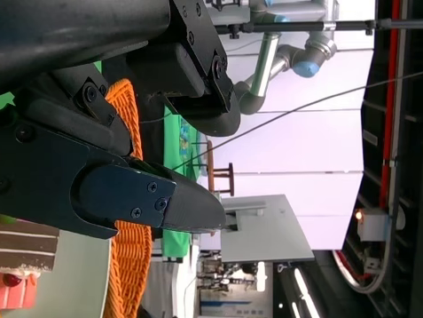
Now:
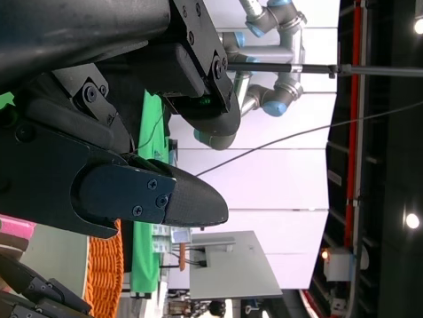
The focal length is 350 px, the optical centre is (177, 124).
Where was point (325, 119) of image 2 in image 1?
[360, 77]
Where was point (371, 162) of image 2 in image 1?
[410, 120]
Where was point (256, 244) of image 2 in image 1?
[287, 208]
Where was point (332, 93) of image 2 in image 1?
[369, 50]
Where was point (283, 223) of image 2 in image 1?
[315, 186]
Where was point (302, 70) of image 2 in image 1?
[336, 28]
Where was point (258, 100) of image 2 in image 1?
[288, 61]
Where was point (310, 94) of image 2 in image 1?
[345, 52]
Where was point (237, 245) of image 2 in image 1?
[268, 209]
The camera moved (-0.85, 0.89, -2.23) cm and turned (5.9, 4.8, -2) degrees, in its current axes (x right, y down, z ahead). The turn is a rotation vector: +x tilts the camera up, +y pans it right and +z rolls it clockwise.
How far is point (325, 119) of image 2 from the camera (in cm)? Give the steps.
Match in image 1: (360, 77)
Lens distortion: small
With the camera's turn undone = (360, 77) rotated by (-5.9, -4.8, 2) degrees = (324, 120)
Parallax in x = 324 - 325 = -1 px, too small to triangulate
Depth by eye: about 221.9 cm
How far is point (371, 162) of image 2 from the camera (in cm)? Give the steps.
Match in image 1: (410, 120)
Lens distortion: small
With the camera's turn undone = (410, 120) rotated by (-5.9, -4.8, 2) degrees = (370, 163)
Parallax in x = 370 - 371 = -1 px, too small to triangulate
Depth by eye: about 460.1 cm
